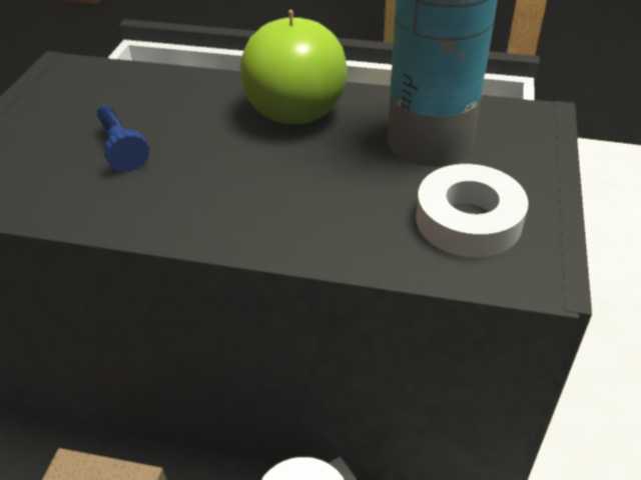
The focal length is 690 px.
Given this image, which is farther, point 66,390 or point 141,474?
point 66,390

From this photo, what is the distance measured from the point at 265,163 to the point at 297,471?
280 millimetres

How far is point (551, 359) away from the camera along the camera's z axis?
396 millimetres

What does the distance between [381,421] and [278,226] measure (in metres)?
0.16

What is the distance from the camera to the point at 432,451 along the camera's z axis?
0.49m

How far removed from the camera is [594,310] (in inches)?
26.12

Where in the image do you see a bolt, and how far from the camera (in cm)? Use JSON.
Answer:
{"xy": [122, 143], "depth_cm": 45.1}

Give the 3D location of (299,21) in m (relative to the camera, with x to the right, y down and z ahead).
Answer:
(-0.014, -0.150, 0.474)

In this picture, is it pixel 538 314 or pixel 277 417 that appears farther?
pixel 277 417

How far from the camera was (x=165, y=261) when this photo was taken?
41.1 cm

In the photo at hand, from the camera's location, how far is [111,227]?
428 mm

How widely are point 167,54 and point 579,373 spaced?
0.48 meters

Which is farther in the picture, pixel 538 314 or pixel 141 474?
pixel 141 474

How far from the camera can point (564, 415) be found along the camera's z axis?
1.906 feet

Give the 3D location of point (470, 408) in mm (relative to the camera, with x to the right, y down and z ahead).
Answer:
(96, 108, 445)

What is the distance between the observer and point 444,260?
0.40 meters

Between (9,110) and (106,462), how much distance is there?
272 millimetres

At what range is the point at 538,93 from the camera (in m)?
2.63
